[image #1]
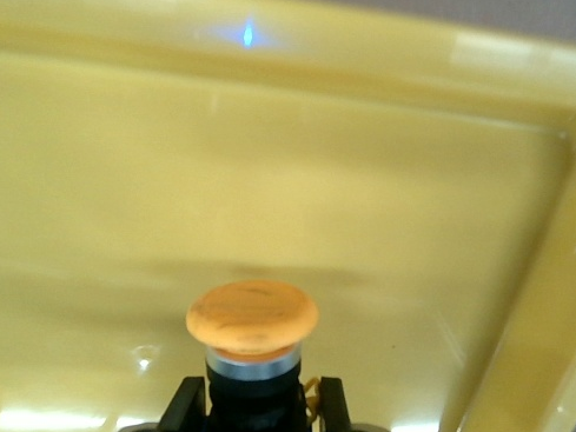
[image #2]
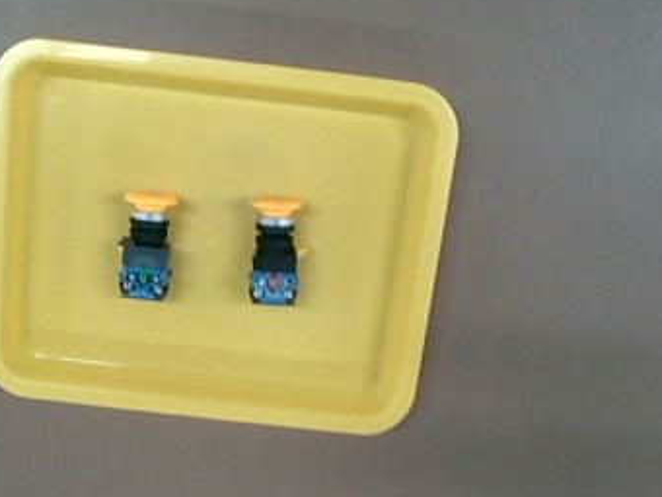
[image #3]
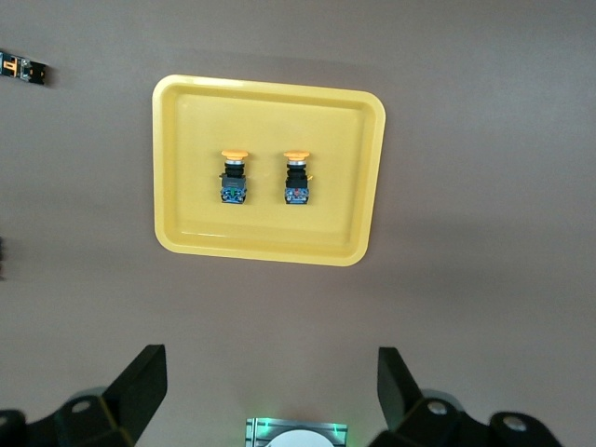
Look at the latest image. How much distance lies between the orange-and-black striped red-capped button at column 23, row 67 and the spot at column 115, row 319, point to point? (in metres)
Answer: approx 0.41 m
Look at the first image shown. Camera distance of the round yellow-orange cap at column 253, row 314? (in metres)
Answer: Roughly 0.14 m from the viewpoint.
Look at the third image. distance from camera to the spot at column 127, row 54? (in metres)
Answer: 0.52 m, roughly.
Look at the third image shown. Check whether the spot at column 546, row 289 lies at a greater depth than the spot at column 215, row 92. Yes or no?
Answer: Yes.
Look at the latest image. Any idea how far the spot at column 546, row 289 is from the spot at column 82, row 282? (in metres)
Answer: roughly 0.80 m
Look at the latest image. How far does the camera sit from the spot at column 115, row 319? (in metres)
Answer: Depth: 0.63 m.
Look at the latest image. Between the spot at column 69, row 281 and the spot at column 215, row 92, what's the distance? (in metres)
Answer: It's about 0.41 m.
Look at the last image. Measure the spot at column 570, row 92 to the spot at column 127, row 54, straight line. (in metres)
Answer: About 0.65 m, straight-line.
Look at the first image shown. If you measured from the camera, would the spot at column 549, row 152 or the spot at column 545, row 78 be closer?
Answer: The spot at column 545, row 78 sits closer.
